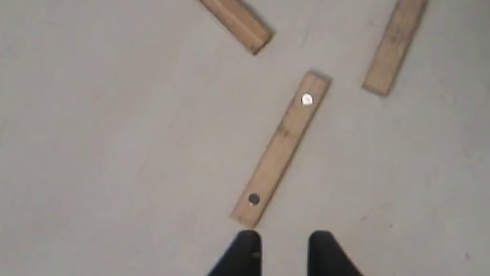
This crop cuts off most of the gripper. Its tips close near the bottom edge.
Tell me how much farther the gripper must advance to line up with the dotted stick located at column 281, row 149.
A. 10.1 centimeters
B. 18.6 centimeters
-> B. 18.6 centimeters
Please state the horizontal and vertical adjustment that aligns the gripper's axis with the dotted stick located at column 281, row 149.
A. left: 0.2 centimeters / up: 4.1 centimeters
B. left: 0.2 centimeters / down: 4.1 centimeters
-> B. left: 0.2 centimeters / down: 4.1 centimeters
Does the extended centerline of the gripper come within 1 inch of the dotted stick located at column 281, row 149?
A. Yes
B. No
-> B. No
